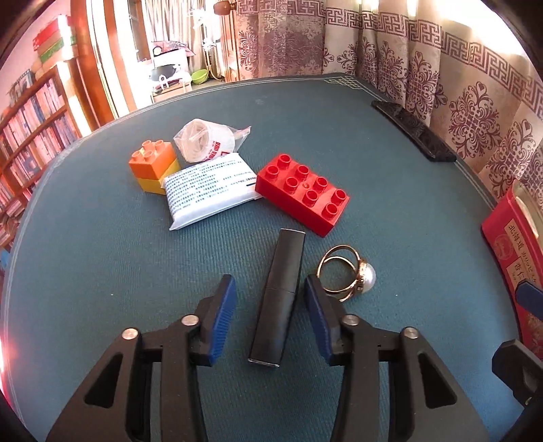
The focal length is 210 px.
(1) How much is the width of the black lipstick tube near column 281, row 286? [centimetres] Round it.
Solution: Something like 2 cm.
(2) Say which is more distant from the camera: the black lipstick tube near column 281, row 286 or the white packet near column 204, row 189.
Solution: I think the white packet.
